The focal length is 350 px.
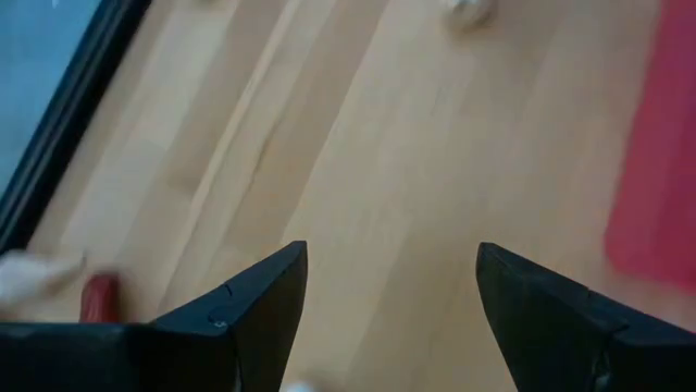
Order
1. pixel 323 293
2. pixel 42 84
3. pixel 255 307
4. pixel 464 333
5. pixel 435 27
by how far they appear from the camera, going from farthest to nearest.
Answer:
1. pixel 42 84
2. pixel 435 27
3. pixel 323 293
4. pixel 464 333
5. pixel 255 307

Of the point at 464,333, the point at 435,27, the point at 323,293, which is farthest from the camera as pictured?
the point at 435,27

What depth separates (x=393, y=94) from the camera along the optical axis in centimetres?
30.0

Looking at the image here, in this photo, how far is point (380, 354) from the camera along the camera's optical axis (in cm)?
26.7

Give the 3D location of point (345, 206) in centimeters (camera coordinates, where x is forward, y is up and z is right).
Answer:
(29.1, -0.6, -0.5)

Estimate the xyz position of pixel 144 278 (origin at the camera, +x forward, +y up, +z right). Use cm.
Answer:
(31.0, -7.0, -18.3)

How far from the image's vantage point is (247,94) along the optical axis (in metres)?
0.324

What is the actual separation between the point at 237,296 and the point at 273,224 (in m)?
0.231

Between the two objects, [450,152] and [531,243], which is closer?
[531,243]

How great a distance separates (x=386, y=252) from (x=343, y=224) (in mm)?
41

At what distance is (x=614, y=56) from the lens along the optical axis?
0.274 meters

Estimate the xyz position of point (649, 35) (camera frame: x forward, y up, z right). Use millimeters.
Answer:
(272, 128, 233)

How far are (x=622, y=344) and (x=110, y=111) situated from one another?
419 millimetres

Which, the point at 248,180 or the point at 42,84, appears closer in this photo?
the point at 248,180

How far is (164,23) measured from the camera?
0.353m

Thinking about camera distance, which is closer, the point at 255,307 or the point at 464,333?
the point at 255,307

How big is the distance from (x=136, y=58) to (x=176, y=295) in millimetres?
240

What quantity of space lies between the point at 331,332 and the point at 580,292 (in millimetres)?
229

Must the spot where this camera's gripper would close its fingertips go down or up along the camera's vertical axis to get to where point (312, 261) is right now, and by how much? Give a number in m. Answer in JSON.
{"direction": "down", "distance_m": 0.032}

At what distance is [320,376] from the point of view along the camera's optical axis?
0.891 ft

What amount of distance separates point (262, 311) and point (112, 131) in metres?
0.350

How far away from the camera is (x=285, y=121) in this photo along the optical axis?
31.3cm

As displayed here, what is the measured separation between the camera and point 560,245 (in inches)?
10.17

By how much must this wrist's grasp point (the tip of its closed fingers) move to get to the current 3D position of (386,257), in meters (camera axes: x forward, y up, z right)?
(0.169, -0.027, 0.018)

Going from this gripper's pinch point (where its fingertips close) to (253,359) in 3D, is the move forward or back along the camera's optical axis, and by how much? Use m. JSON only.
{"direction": "back", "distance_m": 0.030}

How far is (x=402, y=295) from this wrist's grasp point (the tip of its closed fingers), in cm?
17.3

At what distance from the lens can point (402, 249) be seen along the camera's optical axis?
0.909 feet
